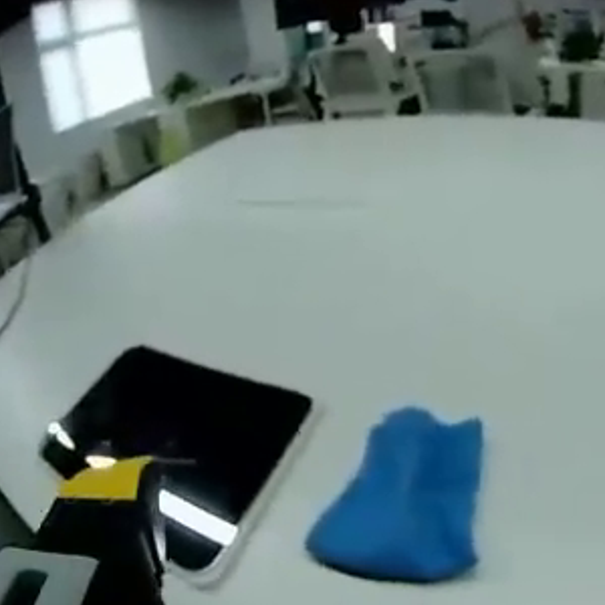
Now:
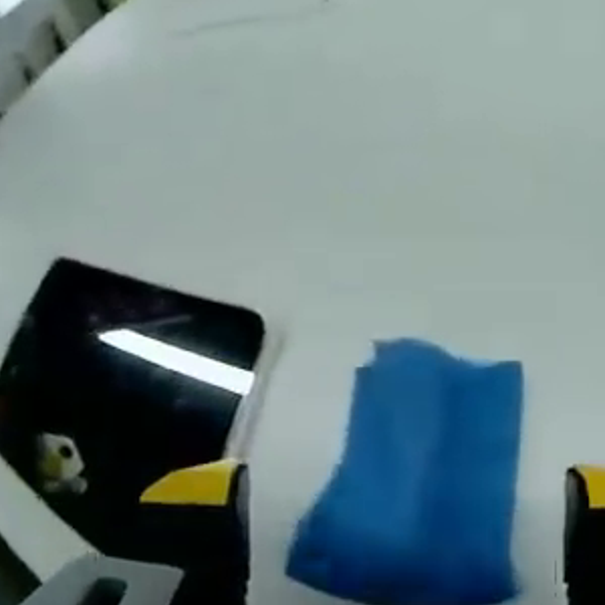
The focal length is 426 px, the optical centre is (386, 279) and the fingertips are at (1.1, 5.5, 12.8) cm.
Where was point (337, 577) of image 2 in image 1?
[339, 558]
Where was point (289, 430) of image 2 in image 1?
[319, 466]
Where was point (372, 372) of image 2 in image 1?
[381, 428]
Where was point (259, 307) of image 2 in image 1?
[307, 391]
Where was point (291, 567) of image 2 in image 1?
[304, 551]
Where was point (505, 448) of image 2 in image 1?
[469, 476]
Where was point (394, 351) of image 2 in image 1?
[399, 415]
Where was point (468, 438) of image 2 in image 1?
[444, 465]
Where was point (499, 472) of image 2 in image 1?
[463, 487]
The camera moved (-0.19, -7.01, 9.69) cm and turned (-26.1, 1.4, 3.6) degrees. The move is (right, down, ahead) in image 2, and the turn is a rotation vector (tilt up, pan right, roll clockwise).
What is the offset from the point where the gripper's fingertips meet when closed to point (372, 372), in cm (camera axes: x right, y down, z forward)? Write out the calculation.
Same point in image 1: (381, 428)
Lens distortion: small
With the camera's turn undone = (381, 428) rotated by (26.1, -1.4, -3.6) degrees = (374, 229)
Disparity in y = 229 - 372 = -143 px
Pixels from centre = 229 - 279 = -50 px
Depth = (focal length * move down - pixels from centre * move ahead) / disparity = (426 * (-7.01) - (-50) * 9.69) / (-143) = (-2986.26 - (-484.5)) / (-143) = -2501.76 / (-143) = 17.5 cm
Right of the camera = (x - centre x) * depth / focal length = (372 - 386) * 17.5 / 426 = -0.6 cm
Down from the camera = (y - centre y) * depth / focal length = (372 - 279) * 17.5 / 426 = 3.8 cm
From the fingertips = (right, down, depth) - fingertips = (-0.6, 3.8, 17.5) - (1.1, 5.5, 12.8) = (-1.7, -1.7, 4.7) cm
Between the fingers? no
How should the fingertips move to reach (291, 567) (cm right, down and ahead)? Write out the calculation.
Same point in image 1: (304, 551)
Lens distortion: large, but it has little effect on this depth
With the camera's turn undone = (304, 551) rotated by (26.1, -1.4, -3.6) degrees = (316, 332)
Disparity in y = 332 - 567 = -235 px
Pixels from centre = 332 - 279 = 53 px
Depth = (focal length * move down - pixels from centre * move ahead) / disparity = (426 * (-7.01) - 53 * 9.69) / (-235) = (-2986.26 - 513.57) / (-235) = -3499.83 / (-235) = 14.9 cm
Right of the camera ≈ -4.1 cm
Down from the camera ≈ 12.3 cm
From the fingertips = (right, down, depth) - fingertips = (-4.1, 12.3, 14.9) - (1.1, 5.5, 12.8) = (-5.2, 6.8, 2.1) cm
Between the fingers? no
